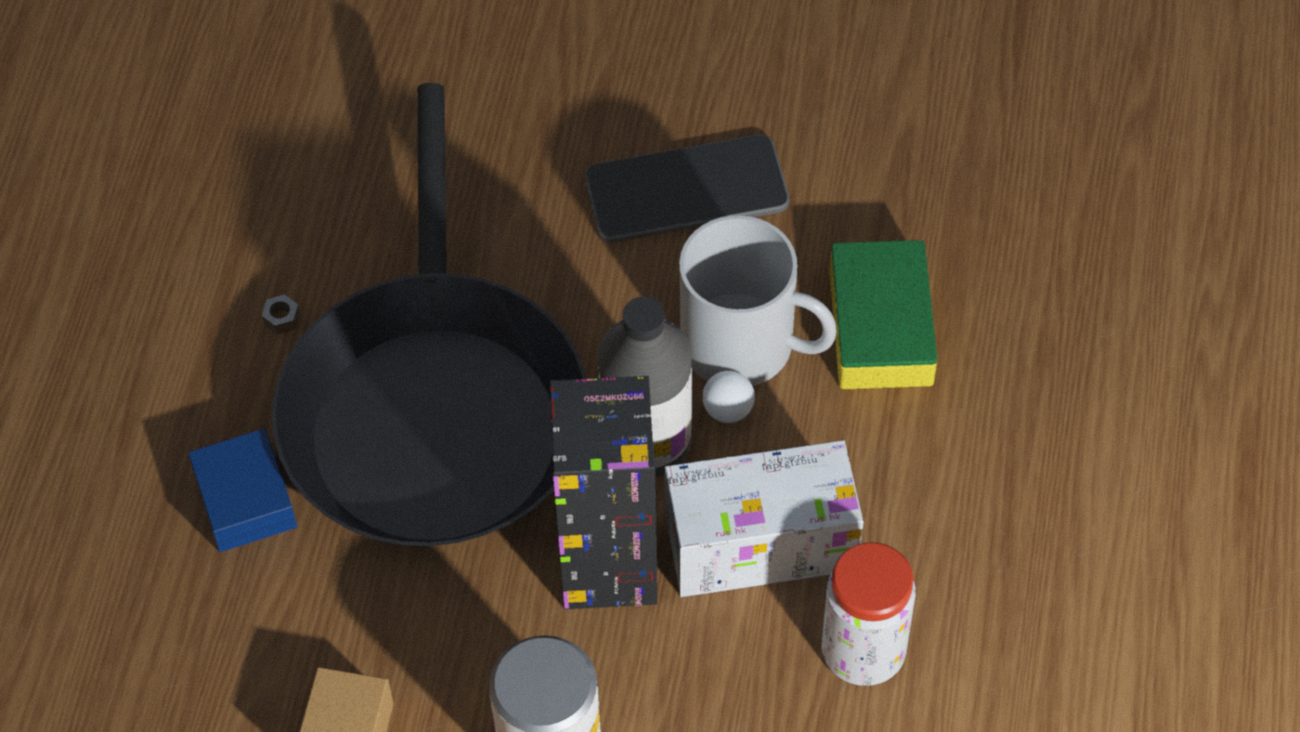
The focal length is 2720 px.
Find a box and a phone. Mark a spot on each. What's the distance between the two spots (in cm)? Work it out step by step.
Box: pixel (604, 490), depth ≈ 186.1 cm
Phone: pixel (685, 188), depth ≈ 220.1 cm
Offset across the image ≈ 23.7 cm
Depth offset = 220.1 − 186.1 = 34.0 cm
Straight-line distance = √(offset across the image² + depth offset²) = √(23.7² + 34.0²) = 41.4 cm
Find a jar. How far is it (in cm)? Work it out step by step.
Location: (868, 613)
Edge pixels: (826, 609), (911, 618)
Apparent span = √((911 − 826)² + (618 − 609)²) = 85 px
Real span ≈ 5.9 cm
Depth = focal length × real span ÷ apparent span = 2720 × 5.9 ÷ 85 = 188.8 cm
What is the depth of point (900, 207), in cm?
219.8
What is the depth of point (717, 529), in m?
1.96
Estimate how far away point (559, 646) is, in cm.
187.5
